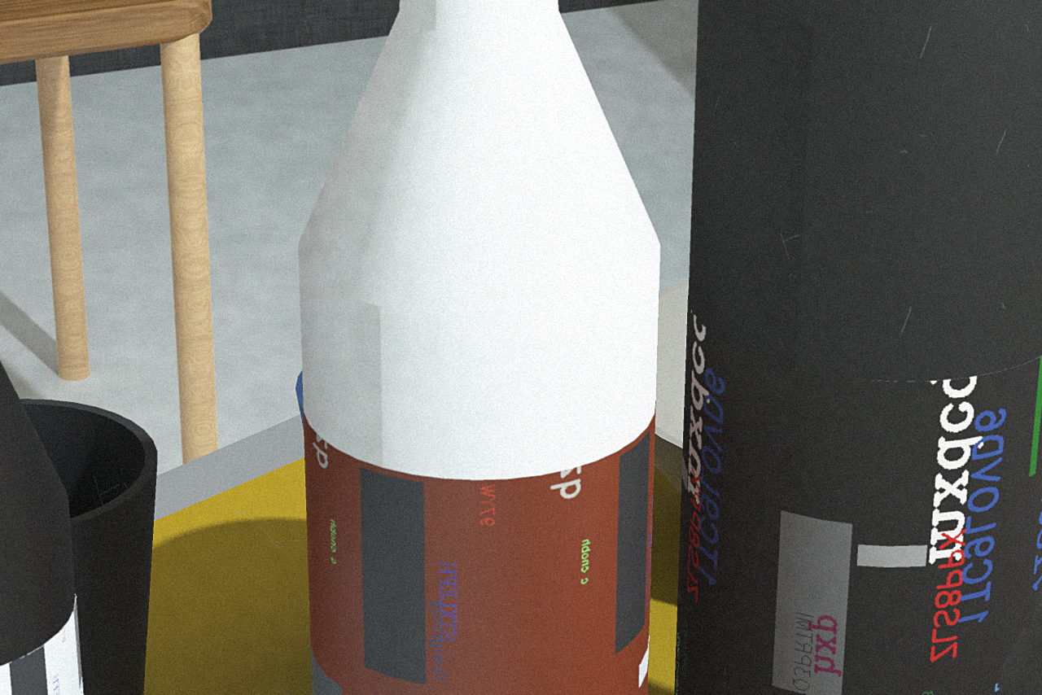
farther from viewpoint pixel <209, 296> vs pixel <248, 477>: Pixel <209, 296>.
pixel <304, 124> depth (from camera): 3000 mm.
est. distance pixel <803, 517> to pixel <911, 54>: 110 mm.
